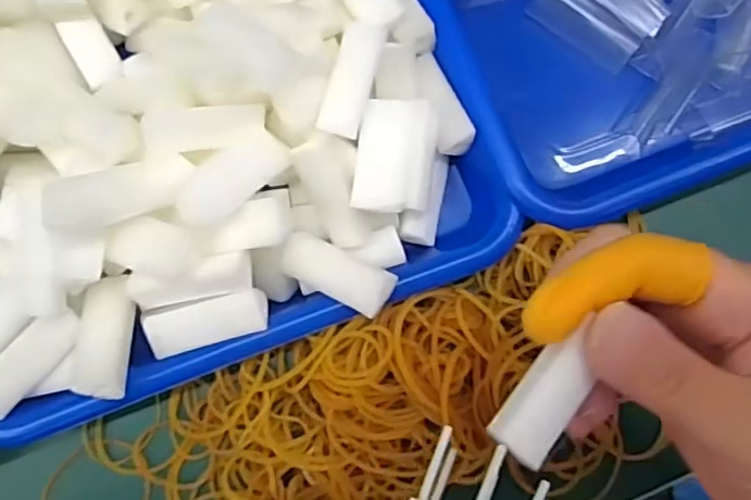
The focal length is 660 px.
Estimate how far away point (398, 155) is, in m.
0.259
